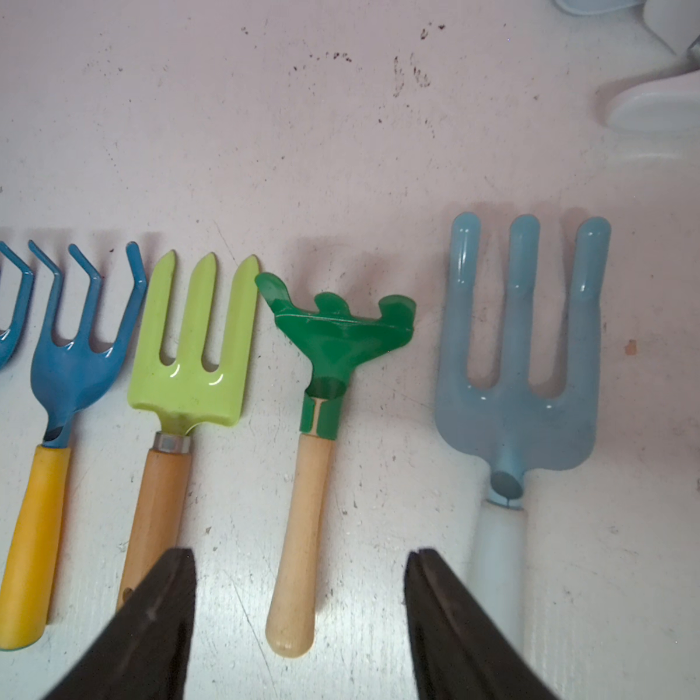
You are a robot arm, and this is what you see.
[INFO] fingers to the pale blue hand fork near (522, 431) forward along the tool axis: 0.08 meters
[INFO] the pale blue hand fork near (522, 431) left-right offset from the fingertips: 0.09 meters right
